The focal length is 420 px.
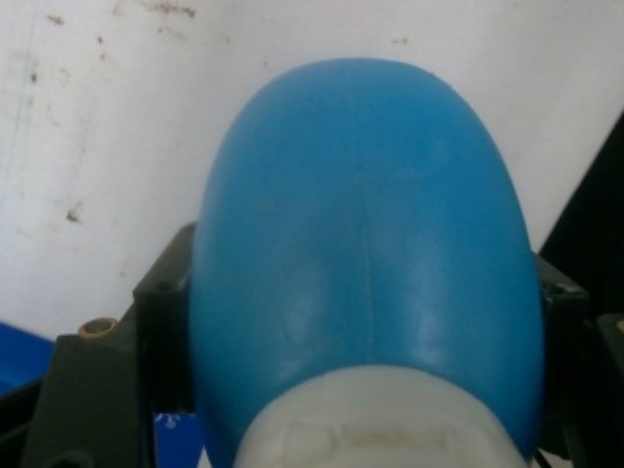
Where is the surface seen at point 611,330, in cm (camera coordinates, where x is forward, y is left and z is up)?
(7.3, -5.1, -1.6)

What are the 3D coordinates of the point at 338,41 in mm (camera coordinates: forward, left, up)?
(214, -13, 97)

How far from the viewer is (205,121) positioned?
0.736ft

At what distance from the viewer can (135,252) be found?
0.245m

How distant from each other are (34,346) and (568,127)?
332mm

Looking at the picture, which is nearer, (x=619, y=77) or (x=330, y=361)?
(x=330, y=361)

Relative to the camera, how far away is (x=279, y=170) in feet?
0.248

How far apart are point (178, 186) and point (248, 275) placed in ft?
0.590

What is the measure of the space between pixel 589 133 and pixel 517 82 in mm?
49

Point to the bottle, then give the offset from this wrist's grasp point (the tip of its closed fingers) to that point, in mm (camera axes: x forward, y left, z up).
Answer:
(363, 256), offset (-46, -2, 4)

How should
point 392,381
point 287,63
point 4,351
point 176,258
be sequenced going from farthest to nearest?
1. point 4,351
2. point 287,63
3. point 176,258
4. point 392,381

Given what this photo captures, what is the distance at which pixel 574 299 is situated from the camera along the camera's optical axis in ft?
0.252

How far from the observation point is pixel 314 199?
2.84 inches

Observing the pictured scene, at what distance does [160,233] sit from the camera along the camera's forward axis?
0.242 metres

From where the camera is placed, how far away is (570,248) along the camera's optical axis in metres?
0.366

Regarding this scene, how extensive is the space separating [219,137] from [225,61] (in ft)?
0.127

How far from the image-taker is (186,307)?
77mm
